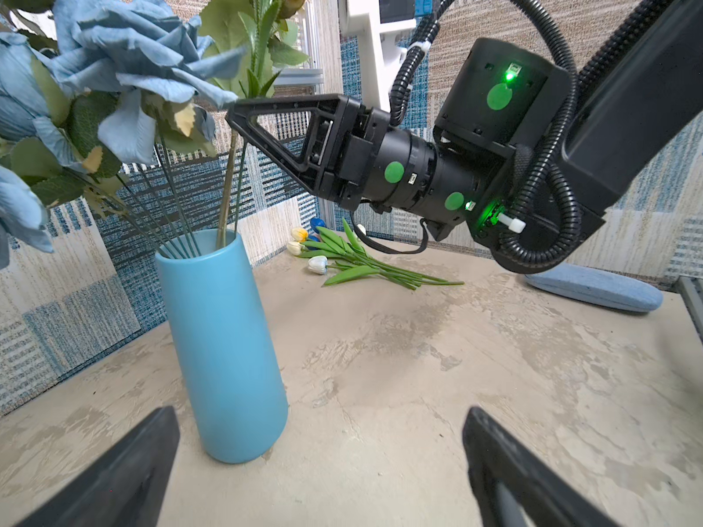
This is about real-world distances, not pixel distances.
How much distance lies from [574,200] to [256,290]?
0.849 ft

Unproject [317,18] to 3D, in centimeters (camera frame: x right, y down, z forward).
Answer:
(-8.5, -55.4, 69.3)

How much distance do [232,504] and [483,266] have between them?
55.4cm

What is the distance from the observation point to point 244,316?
253 millimetres

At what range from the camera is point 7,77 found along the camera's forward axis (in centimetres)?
13.7

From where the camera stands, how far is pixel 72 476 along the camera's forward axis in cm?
29.0

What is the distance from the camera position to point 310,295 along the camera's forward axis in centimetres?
57.3

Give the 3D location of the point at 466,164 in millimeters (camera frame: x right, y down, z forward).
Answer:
(91, -75, 249)

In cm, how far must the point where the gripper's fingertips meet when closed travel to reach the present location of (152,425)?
4.7

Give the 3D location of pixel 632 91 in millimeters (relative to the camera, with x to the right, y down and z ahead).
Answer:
(172, -100, 203)

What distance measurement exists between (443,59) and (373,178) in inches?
20.47

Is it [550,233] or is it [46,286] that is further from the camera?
[46,286]

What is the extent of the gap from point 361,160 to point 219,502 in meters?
0.315

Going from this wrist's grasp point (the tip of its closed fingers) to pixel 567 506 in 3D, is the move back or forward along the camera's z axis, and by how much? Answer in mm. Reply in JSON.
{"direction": "back", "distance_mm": 28}

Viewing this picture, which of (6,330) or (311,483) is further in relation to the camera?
(6,330)

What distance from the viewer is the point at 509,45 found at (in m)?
0.200

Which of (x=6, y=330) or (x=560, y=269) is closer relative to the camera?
(x=6, y=330)

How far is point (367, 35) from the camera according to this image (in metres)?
0.204

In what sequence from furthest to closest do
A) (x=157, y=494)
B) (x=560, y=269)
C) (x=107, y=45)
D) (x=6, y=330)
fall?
(x=560, y=269) → (x=6, y=330) → (x=107, y=45) → (x=157, y=494)

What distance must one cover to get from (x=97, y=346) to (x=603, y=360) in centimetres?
74.8

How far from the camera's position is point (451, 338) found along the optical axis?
0.453m

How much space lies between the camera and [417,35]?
8.50 inches

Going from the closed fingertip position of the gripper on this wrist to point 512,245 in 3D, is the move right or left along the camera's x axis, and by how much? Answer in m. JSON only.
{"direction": "right", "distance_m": 0.129}

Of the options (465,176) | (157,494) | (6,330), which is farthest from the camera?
(6,330)

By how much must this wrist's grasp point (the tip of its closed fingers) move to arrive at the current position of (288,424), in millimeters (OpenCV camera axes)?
(-63, 126, 247)

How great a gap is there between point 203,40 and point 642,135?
0.934 feet

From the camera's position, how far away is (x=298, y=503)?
0.274 metres
